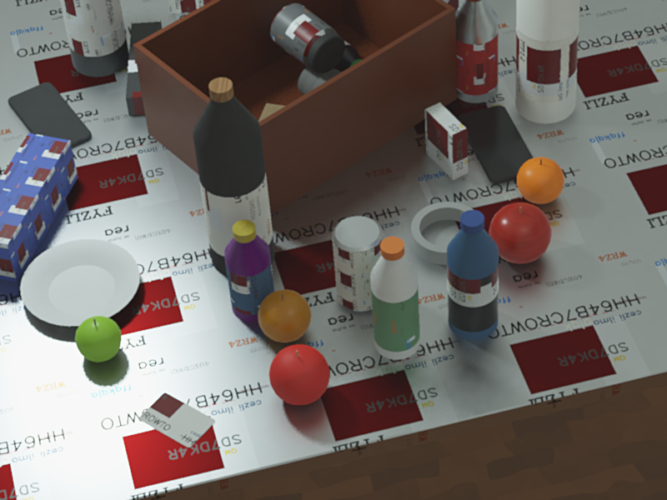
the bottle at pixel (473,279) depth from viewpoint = 245 centimetres
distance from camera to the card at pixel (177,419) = 247 centimetres
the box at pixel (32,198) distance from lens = 267 centimetres
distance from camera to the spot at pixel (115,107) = 290 centimetres
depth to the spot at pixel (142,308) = 261 centimetres
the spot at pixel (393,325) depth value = 247 centimetres
